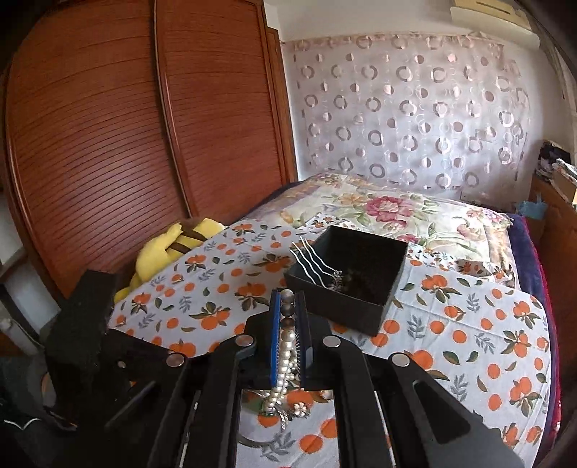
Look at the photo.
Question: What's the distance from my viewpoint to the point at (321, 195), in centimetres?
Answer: It's 122.5 cm away.

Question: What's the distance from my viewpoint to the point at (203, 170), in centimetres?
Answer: It's 93.0 cm away.

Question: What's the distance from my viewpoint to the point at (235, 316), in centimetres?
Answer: It's 28.6 cm away.

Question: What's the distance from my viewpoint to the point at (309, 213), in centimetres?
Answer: It's 106.5 cm away.

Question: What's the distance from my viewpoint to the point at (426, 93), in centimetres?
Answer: It's 125.6 cm away.

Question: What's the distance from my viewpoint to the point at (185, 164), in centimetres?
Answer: It's 84.3 cm away.

